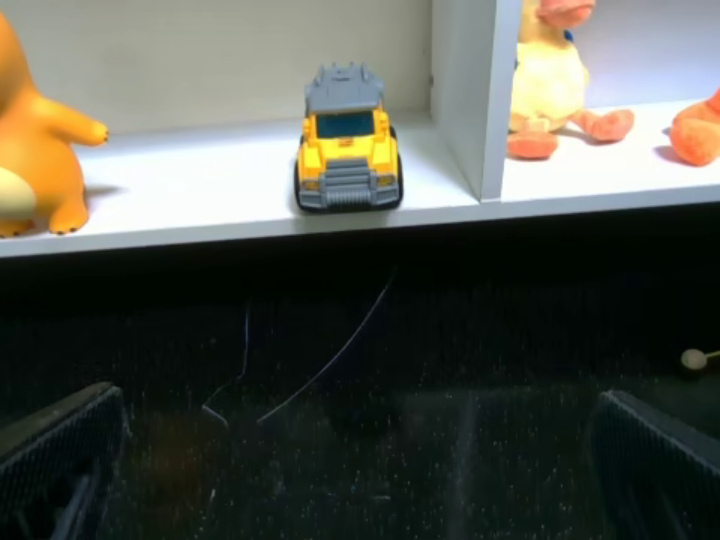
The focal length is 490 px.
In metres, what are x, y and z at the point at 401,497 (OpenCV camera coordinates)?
(0.020, 0.115, 0.247)

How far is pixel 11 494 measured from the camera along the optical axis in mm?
65

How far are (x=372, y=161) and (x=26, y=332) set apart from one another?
1.009 feet

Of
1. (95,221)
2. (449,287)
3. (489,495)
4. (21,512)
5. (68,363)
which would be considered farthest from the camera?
(449,287)

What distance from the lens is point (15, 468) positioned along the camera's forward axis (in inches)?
2.59

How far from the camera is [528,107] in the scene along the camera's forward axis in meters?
0.355

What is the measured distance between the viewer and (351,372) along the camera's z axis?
32.2 cm

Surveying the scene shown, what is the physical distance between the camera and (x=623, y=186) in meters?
0.312

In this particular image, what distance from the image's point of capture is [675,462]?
0.252 ft

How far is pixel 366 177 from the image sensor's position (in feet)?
0.919

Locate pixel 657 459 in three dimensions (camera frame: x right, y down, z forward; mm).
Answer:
(47, 30, 79)

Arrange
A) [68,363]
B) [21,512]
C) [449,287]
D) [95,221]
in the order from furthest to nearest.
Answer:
[449,287], [68,363], [95,221], [21,512]

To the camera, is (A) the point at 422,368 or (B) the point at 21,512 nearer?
(B) the point at 21,512

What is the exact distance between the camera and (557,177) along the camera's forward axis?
0.327 meters

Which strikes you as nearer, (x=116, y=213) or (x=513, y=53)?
(x=513, y=53)

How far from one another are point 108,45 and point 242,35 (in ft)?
0.397

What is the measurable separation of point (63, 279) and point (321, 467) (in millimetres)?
319

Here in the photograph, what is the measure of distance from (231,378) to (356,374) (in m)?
0.083

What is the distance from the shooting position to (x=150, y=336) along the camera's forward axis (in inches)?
14.07

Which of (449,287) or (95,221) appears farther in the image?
(449,287)

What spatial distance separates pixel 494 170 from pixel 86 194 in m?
0.286

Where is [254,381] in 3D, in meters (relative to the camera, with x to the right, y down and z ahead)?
(-0.070, 0.074, 0.317)

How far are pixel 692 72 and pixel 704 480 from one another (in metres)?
0.488
